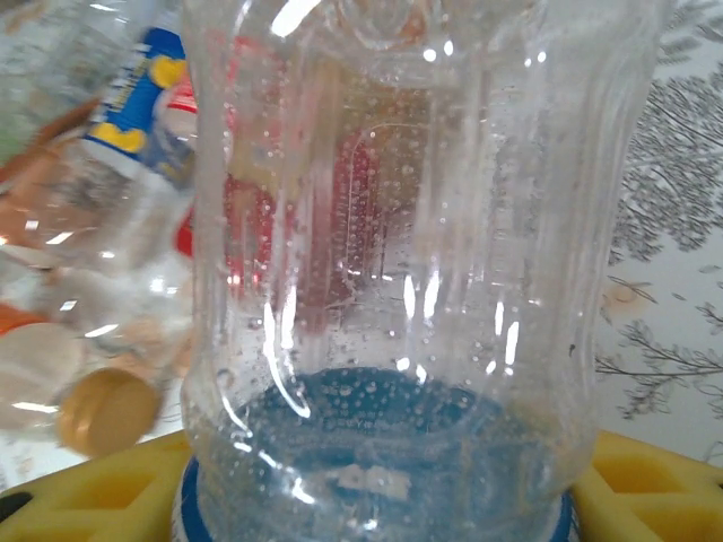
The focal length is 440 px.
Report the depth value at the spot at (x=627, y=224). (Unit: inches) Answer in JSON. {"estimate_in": 6.7}
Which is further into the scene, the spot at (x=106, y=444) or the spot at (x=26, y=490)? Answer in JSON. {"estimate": "spot at (x=106, y=444)"}
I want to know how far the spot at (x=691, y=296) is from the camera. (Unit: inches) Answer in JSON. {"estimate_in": 6.1}
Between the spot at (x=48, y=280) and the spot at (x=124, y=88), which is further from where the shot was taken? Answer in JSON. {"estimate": "spot at (x=48, y=280)"}
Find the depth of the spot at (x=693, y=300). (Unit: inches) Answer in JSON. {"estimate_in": 6.0}
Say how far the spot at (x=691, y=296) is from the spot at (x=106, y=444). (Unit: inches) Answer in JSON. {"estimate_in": 9.8}
